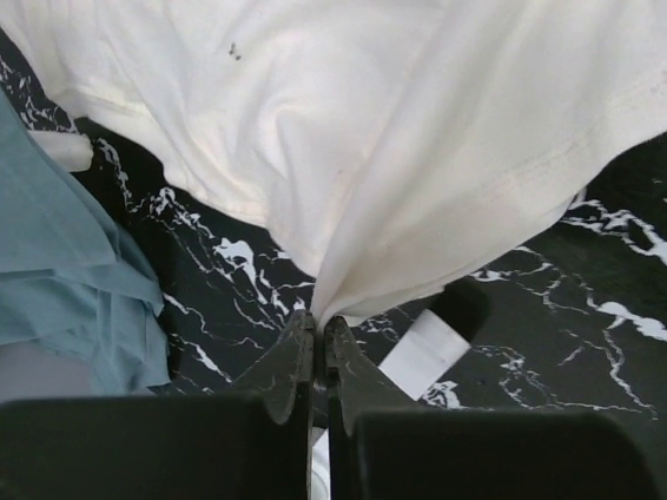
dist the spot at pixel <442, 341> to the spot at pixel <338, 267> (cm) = 11
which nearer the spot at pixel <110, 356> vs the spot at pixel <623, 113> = spot at pixel <623, 113>
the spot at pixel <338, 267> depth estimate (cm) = 14
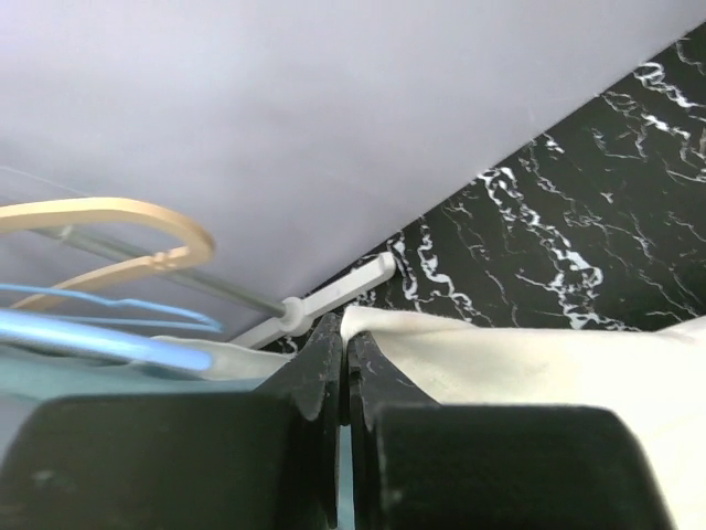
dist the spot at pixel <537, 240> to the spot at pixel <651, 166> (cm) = 14
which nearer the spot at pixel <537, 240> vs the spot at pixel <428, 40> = spot at pixel <428, 40>
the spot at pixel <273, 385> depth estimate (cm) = 8
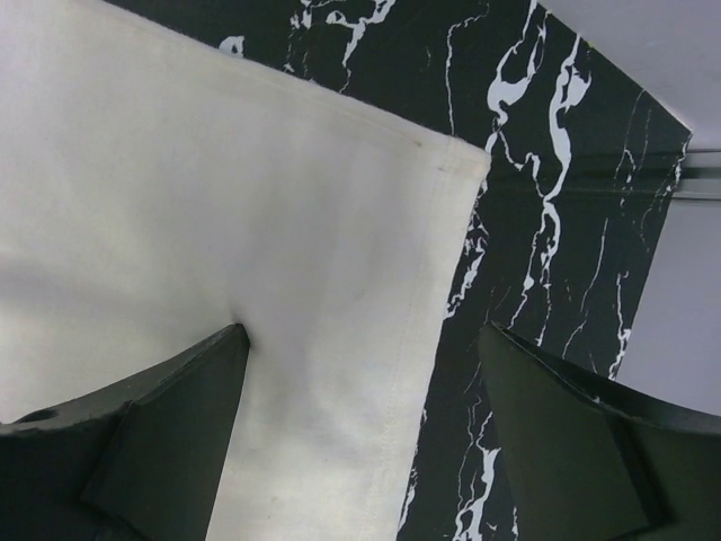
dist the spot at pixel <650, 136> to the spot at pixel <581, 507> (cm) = 25
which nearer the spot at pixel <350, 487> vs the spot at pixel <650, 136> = spot at pixel <350, 487>
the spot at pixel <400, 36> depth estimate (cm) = 16
